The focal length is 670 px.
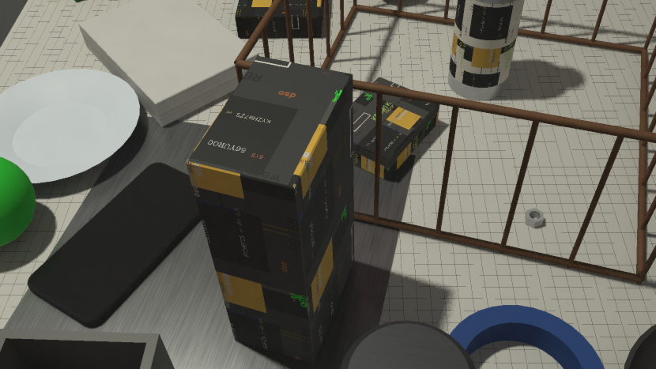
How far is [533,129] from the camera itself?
0.414 m

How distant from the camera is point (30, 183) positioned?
0.518 m

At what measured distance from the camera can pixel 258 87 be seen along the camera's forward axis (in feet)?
1.214

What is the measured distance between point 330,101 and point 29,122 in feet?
1.247

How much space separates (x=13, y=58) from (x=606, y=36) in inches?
23.92

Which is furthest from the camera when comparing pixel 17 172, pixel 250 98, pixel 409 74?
pixel 409 74

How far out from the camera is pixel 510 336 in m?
0.455

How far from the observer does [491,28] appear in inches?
22.31

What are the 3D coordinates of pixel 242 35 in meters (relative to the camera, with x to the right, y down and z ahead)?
(-0.089, -0.155, 0.700)

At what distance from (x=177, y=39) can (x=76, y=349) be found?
0.356m

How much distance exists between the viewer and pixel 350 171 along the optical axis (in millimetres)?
426

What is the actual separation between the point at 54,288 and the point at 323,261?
0.702 ft

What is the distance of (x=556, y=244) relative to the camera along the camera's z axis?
0.512m

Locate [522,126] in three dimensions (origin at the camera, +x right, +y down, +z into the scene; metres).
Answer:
(0.173, -0.052, 0.600)

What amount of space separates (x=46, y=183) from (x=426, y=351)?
0.390 metres

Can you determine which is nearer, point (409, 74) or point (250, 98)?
point (250, 98)

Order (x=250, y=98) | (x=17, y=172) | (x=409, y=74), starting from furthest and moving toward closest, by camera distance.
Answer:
(x=409, y=74), (x=17, y=172), (x=250, y=98)

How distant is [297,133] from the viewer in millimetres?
344

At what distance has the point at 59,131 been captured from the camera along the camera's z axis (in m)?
0.610

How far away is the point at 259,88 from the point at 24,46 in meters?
0.450

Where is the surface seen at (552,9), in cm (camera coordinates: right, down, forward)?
(24.0, -18.8, 72.0)
